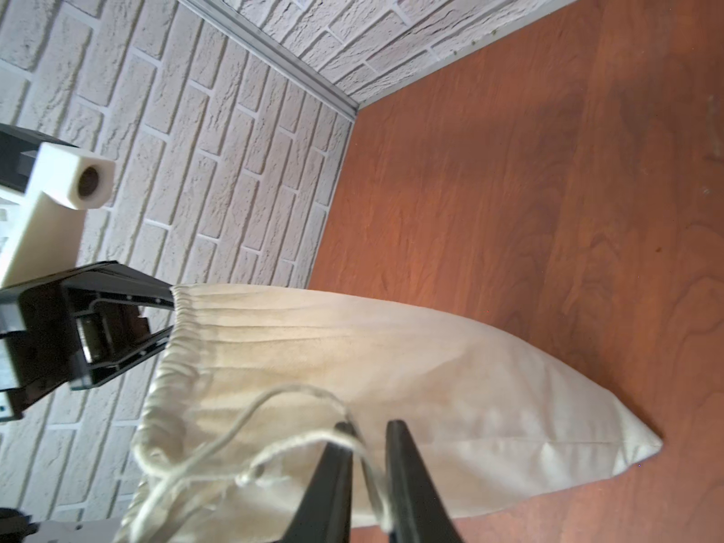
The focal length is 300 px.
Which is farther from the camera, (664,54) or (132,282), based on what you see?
(664,54)

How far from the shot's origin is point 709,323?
0.211 meters

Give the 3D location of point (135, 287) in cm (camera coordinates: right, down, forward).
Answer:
(-14.1, 0.9, 19.6)

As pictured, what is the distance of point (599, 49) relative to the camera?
31.9cm

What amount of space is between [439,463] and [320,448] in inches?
2.88

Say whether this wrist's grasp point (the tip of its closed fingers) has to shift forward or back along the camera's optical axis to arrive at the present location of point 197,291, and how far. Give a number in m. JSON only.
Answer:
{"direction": "forward", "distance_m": 0.075}

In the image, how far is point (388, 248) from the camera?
52.1 centimetres

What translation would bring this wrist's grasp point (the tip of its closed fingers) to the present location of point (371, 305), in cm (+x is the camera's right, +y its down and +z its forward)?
(0.2, -2.9, 9.6)

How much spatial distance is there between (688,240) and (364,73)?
63.0 cm

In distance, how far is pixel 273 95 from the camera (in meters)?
0.695

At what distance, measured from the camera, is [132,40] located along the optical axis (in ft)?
1.812

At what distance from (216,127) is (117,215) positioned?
0.800 ft

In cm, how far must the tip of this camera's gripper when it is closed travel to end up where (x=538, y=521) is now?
27.3

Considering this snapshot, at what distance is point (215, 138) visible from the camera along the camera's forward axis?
643mm

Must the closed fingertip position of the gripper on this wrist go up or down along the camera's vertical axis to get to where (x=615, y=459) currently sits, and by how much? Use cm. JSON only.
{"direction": "down", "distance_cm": 7.5}

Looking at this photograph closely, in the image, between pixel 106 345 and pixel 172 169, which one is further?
pixel 172 169

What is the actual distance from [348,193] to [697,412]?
0.602 meters

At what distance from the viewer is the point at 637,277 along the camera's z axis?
249 millimetres

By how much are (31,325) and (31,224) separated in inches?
2.08

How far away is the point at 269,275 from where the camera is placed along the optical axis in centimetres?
74.5

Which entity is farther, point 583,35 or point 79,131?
point 79,131

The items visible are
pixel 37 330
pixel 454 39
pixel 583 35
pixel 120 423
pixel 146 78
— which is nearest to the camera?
pixel 37 330

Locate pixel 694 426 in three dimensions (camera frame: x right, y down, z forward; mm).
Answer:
(232, 101, 206)

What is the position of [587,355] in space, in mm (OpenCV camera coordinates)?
(199, 69, 264)

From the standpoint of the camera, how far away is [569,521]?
0.247m

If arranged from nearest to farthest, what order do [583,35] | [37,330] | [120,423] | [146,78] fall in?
[37,330] < [583,35] < [146,78] < [120,423]

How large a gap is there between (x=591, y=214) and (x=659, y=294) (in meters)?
0.088
